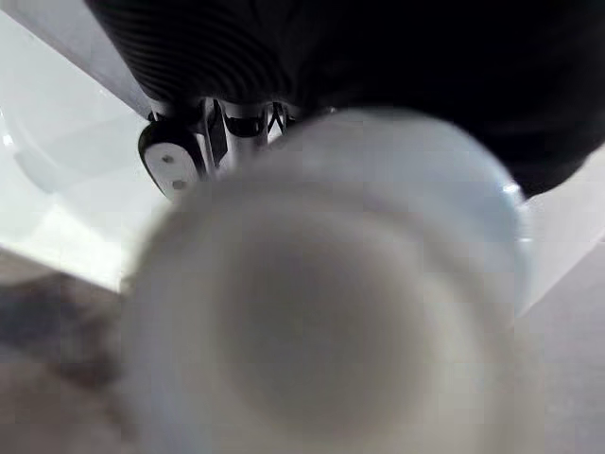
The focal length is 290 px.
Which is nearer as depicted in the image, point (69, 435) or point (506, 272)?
point (506, 272)

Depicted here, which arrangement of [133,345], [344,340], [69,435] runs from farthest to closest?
[69,435], [133,345], [344,340]

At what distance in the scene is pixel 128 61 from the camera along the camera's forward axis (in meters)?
0.06

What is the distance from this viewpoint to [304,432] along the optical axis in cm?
7.5

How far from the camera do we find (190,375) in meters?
0.08

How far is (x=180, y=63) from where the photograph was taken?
0.05 metres

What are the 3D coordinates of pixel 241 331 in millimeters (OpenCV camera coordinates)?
(-19, 27, 80)

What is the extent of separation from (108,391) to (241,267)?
0.523 feet

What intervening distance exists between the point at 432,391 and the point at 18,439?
0.579 feet

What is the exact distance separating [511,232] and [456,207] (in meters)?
0.02

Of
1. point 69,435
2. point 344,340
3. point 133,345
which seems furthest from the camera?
point 69,435

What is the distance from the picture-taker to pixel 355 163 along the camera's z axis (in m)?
0.08

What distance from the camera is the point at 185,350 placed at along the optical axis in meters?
0.09

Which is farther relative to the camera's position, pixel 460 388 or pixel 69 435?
pixel 69 435

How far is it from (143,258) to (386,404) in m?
0.09

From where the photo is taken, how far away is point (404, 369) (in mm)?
73

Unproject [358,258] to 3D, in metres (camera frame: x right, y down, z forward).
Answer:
(0.013, 0.006, 0.076)

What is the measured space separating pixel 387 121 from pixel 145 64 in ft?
0.17

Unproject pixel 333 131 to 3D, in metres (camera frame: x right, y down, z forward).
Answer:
(0.006, -0.028, 0.078)

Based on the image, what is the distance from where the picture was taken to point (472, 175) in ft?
0.24

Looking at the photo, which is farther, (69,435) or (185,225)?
(69,435)

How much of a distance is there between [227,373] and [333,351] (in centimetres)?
3.1

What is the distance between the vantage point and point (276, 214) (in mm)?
79
